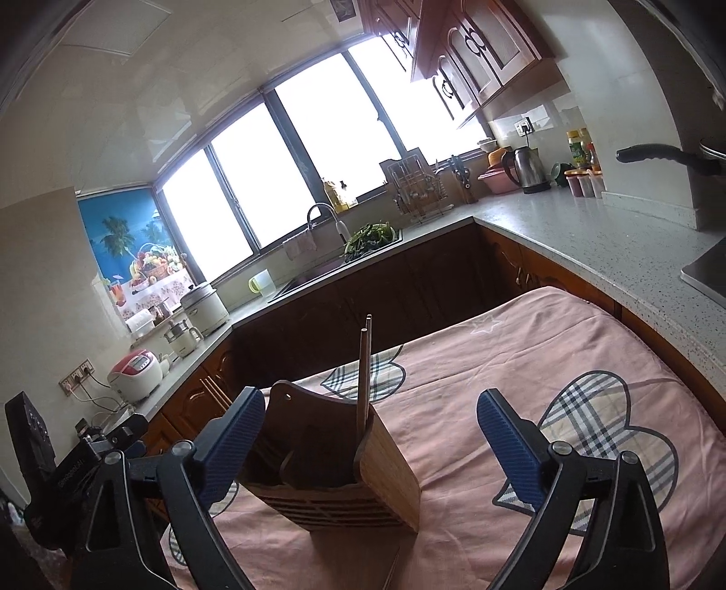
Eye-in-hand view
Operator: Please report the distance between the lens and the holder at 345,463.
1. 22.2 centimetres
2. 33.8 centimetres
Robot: 1
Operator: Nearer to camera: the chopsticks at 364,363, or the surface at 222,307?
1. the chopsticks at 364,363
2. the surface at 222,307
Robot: 1
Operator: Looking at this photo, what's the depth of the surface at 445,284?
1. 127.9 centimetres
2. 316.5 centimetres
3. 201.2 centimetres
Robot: 1
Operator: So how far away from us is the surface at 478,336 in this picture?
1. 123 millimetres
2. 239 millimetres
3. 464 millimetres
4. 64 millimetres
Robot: 3
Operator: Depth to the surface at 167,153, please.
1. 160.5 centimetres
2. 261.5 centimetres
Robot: 1
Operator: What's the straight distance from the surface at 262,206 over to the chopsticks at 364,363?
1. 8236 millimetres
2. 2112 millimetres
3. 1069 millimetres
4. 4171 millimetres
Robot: 2
